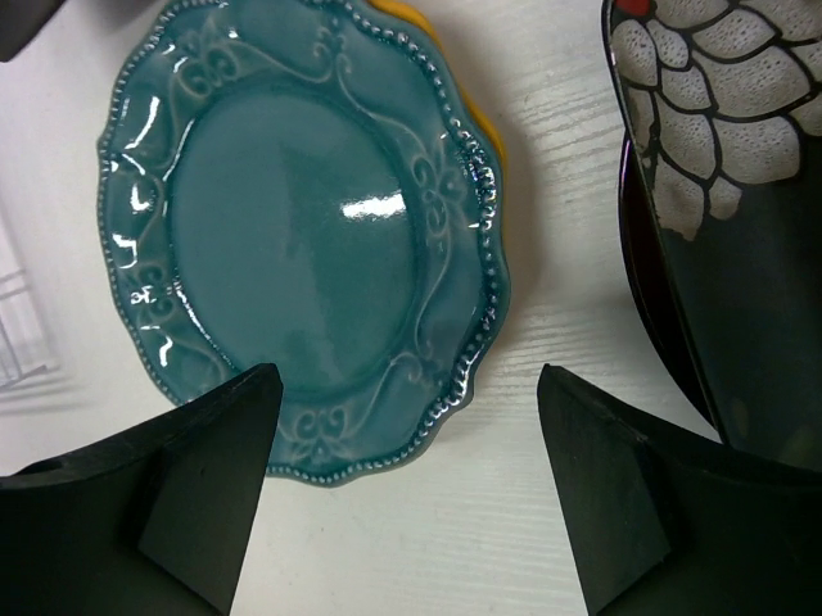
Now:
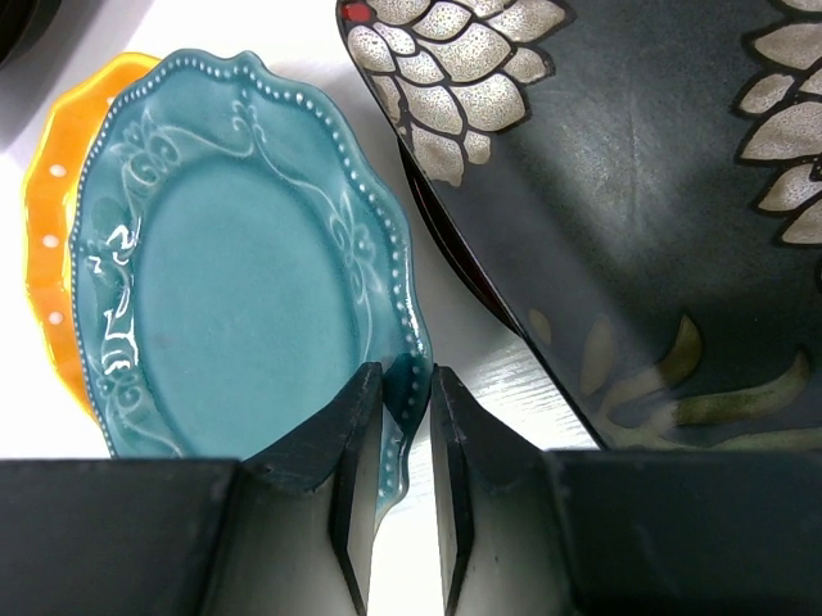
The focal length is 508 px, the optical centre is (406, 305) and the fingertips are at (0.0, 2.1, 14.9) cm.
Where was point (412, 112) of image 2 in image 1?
[663, 141]
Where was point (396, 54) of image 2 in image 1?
[663, 65]
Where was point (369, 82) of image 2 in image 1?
[621, 95]
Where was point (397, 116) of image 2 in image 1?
[645, 143]
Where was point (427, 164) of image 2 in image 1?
[663, 209]
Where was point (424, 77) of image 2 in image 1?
[687, 101]
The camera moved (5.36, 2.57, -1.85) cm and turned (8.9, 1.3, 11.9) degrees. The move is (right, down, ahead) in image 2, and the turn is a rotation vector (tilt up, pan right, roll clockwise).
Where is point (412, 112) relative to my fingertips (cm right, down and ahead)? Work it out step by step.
Same point in image 1: (663, 141)
Lens distortion: small
Without the rotation = (663, 141) rotated by (-8.9, -1.3, -11.9) degrees = (609, 180)
Disparity in x = 609 - 412 = 197 px
Pixels from centre = 609 - 406 = 203 px
Depth = (focal length * move right - pixels from centre * move ahead) / disparity = (508 * 5.36 - 203 * (-1.85)) / 197 = (2722.88 - (-375.55)) / 197 = 3098.43 / 197 = 15.7 cm
Right of the camera = (x - centre x) * depth / focal length = (412 - 406) * 15.7 / 508 = 0.2 cm
Down from the camera = (y - centre y) * depth / focal length = (112 - 305) * 15.7 / 508 = -6.0 cm
From the fingertips = (right, down, depth) - fingertips = (0.2, -6.0, 15.7) - (0.0, 2.1, 14.9) = (0.2, -8.1, 0.8) cm
Would the fingertips close on that exact spot? no
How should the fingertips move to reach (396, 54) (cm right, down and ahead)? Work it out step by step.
Same point in image 1: (663, 65)
Lens distortion: small
Without the rotation = (663, 65) rotated by (-8.9, -1.3, -11.9) degrees = (590, 115)
Disparity in x = 590 - 396 = 194 px
Pixels from centre = 590 - 406 = 184 px
Depth = (focal length * move right - pixels from centre * move ahead) / disparity = (508 * 5.36 - 184 * (-1.85)) / 194 = (2722.88 - (-340.4)) / 194 = 3063.28 / 194 = 15.8 cm
Right of the camera = (x - centre x) * depth / focal length = (396 - 406) * 15.8 / 508 = -0.3 cm
Down from the camera = (y - centre y) * depth / focal length = (54 - 305) * 15.8 / 508 = -7.8 cm
From the fingertips = (right, down, depth) - fingertips = (-0.3, -7.8, 15.8) - (0.0, 2.1, 14.9) = (-0.3, -9.9, 0.9) cm
Would the fingertips close on that exact spot? no
